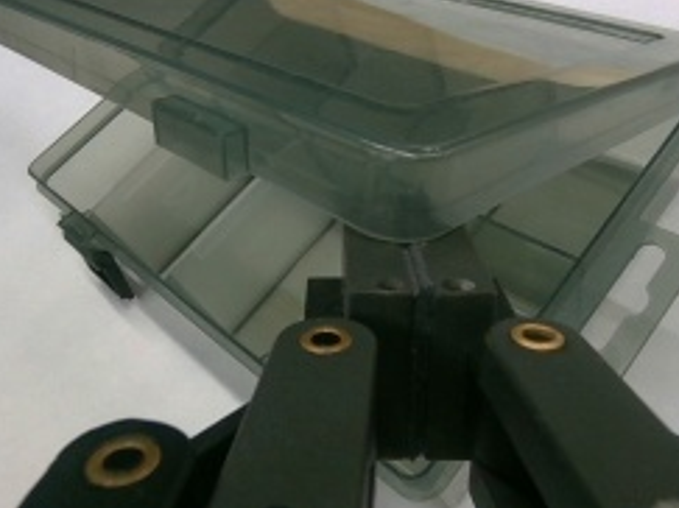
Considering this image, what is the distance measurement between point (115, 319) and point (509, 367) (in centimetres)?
19.6

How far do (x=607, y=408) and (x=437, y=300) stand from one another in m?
0.025

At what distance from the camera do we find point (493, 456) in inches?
3.06

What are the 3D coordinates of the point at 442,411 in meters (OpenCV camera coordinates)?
(0.014, 0.022, 0.084)

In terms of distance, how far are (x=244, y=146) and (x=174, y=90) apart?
27mm

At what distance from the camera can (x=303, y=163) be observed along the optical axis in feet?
0.313

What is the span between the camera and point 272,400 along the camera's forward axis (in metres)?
0.065

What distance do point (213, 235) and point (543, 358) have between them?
0.132m

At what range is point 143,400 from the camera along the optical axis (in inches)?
8.24

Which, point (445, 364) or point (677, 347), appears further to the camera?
point (677, 347)

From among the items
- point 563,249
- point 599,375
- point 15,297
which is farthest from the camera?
point 15,297

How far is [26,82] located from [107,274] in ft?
0.676

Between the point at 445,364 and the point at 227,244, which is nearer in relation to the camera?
the point at 445,364

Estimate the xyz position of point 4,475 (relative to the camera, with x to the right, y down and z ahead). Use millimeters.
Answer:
(-116, 77, 211)

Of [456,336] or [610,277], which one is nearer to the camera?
[456,336]

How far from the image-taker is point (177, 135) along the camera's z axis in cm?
11.3

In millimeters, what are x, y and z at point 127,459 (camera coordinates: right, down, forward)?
(-21, 21, 62)

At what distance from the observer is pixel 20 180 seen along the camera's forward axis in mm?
309

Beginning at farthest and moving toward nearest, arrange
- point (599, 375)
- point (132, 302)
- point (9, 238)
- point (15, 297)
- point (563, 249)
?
point (9, 238)
point (15, 297)
point (132, 302)
point (563, 249)
point (599, 375)

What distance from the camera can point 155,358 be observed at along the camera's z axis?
21.8 centimetres

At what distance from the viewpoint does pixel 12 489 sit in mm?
206

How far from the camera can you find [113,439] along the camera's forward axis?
0.062 m
